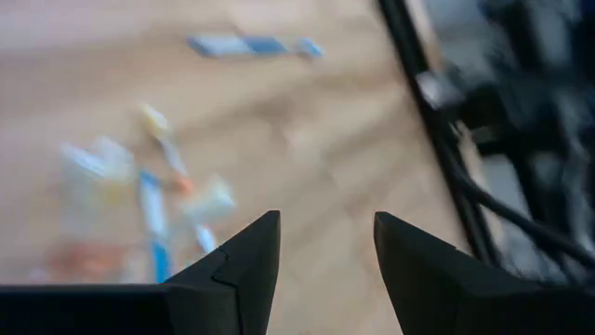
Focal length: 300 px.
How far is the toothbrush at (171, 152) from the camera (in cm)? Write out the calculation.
Actual span ~ 9.4 cm
Opposite edges: (146, 104), (192, 192)
Span in the image = sqrt((192 - 146)**2 + (192 - 104)**2) = 99 px
Distance from the camera = focal length * actual span / span in the image = 300 * 9.4 / 99 = 28.5 cm
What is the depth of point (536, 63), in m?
0.692
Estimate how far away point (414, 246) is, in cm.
7.7
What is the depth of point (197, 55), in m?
0.327
